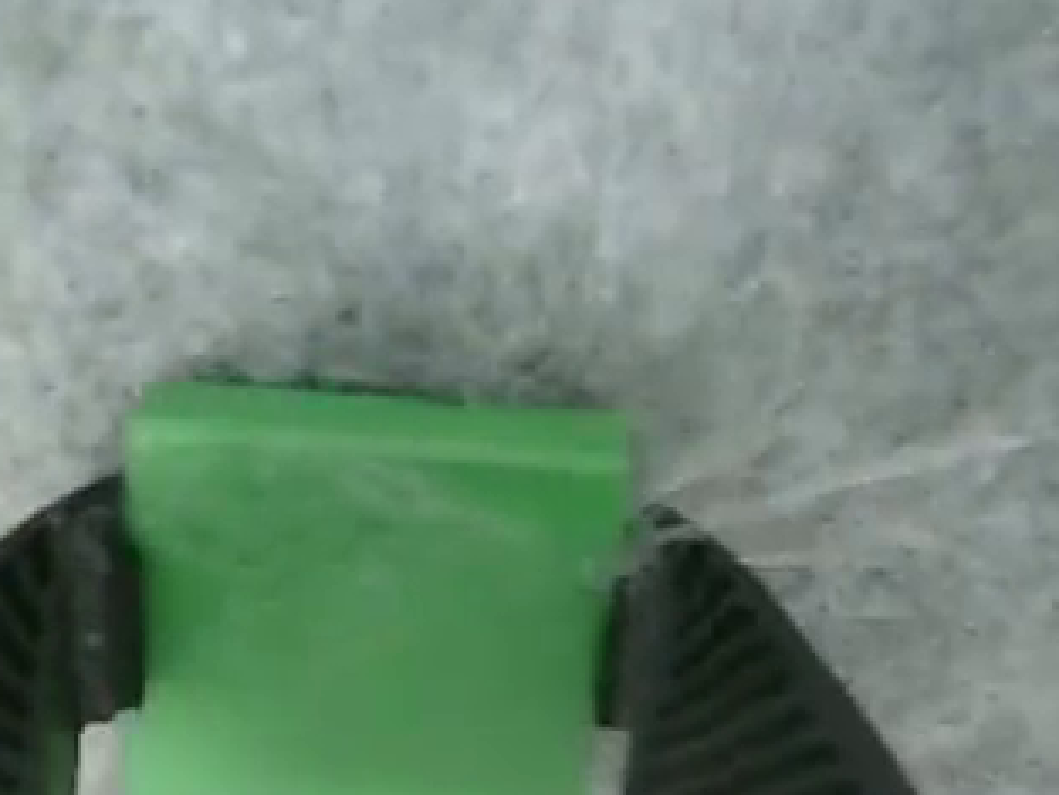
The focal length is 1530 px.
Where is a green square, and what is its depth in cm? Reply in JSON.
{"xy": [363, 620], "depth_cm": 10.8}
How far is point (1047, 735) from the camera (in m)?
0.125
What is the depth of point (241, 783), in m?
0.112
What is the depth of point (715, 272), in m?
0.110
